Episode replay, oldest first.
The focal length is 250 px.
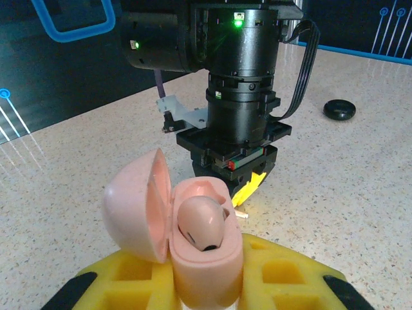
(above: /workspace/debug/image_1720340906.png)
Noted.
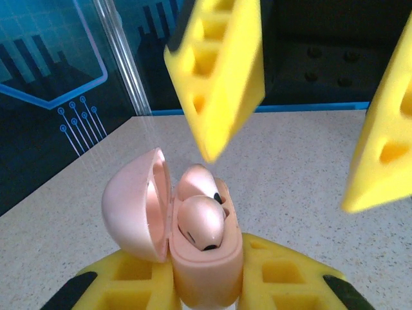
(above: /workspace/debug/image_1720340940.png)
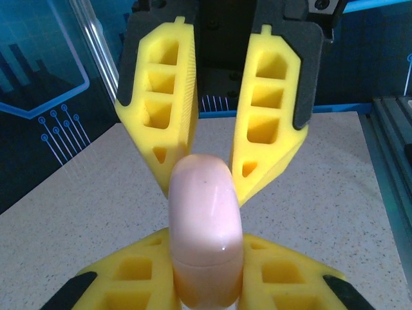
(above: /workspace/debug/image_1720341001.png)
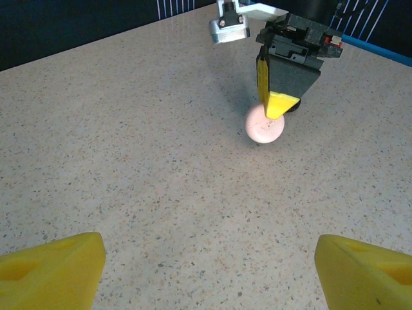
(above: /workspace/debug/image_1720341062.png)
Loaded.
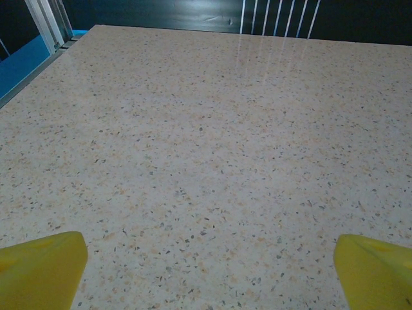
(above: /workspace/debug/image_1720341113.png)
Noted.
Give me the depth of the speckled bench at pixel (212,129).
0.255 m.

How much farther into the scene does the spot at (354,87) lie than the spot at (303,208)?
0.118 m.

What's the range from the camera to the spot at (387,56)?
0.371 m.

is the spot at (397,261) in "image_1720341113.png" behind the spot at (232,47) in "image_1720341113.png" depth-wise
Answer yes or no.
No.

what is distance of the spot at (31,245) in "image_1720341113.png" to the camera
0.076 m.

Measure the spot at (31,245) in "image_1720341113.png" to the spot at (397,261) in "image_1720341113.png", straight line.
0.104 m.

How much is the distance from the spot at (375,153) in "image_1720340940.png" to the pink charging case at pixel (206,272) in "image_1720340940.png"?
0.049 m.

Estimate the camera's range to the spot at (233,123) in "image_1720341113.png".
0.261 m.

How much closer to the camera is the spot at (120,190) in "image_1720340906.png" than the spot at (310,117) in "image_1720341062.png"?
0.310 m.

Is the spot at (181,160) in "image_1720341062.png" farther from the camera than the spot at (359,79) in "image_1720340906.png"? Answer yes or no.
No.

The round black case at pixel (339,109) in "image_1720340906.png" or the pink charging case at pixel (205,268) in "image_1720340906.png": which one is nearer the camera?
The pink charging case.

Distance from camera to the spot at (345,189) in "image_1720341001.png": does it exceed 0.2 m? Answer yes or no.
Yes.

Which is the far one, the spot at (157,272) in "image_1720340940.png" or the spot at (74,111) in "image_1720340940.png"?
The spot at (74,111) in "image_1720340940.png".

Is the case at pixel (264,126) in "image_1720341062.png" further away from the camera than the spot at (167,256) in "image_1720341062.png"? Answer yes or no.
Yes.

